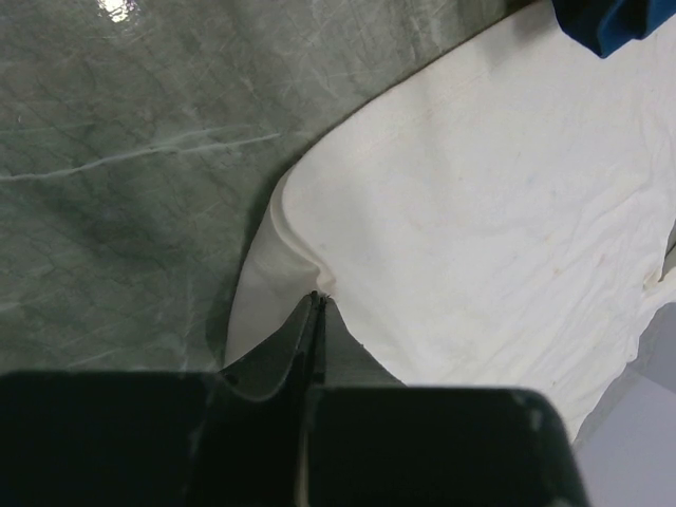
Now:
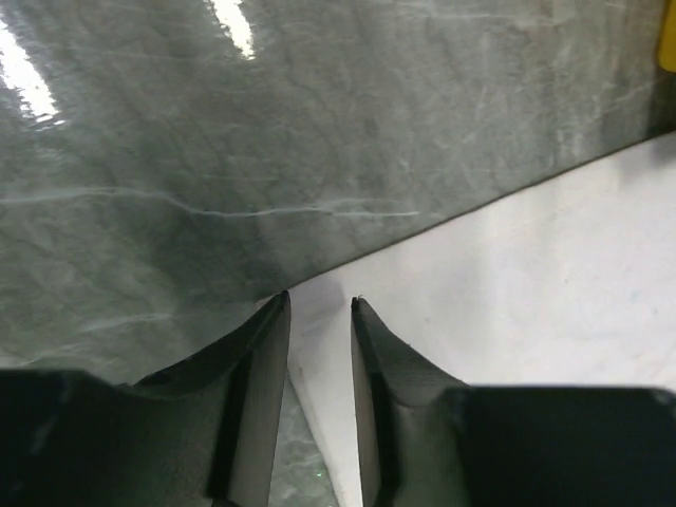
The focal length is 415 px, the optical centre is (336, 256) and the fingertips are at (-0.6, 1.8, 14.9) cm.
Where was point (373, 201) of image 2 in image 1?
[221, 129]
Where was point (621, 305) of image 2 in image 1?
[520, 193]
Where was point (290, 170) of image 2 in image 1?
[107, 109]
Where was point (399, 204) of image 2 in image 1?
[254, 128]
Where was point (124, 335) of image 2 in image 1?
out of view
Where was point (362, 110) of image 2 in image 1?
[173, 23]
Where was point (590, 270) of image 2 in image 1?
[481, 164]
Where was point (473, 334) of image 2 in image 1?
[378, 250]
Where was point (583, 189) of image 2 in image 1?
[454, 79]
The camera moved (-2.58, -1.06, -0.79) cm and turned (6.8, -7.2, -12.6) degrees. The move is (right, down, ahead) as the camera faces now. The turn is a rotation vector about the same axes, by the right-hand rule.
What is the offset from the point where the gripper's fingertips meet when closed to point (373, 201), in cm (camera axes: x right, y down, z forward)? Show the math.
Match in image 1: (221, 129)
Lens distortion: small
Without the rotation = (221, 129) rotated by (-6.8, 7.2, 12.6) degrees = (301, 168)
Shift in x = 301 − 373 = -72 px
Pixels from centre = 301 − 336 = -35 px
Depth = (focal length × move right − pixels from centre × move ahead) / shift = (415 × (-2.58) − (-35) × (-0.79)) / (-72) = (-1070.7 − 27.65) / (-72) = -1098.35 / (-72) = 15.3 cm
Right of the camera = (x − centre x) × depth / focal length = (373 − 336) × 15.3 / 415 = 1.4 cm
Down from the camera = (y − centre y) × depth / focal length = (201 − 256) × 15.3 / 415 = -2.0 cm
Offset = (right, down, depth) − fingertips = (1.4, -2.0, 15.3) − (-0.6, 1.8, 14.9) = (2.0, -3.8, 0.4) cm
If I closed now, would that point be between the fingertips? no
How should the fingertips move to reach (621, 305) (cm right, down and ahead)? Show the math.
Match in image 1: (520, 193)
Lens distortion: small, but the point shifts too little to triangulate reliably
Depth by eye ≈ 25.5 cm
Right of the camera ≈ 17.8 cm
Down from the camera ≈ 3.1 cm
Offset = (right, down, depth) − fingertips = (17.8, 3.1, 25.5) − (-0.6, 1.8, 14.9) = (18.4, 1.3, 10.6) cm
If I closed now, would that point be between the fingertips? no
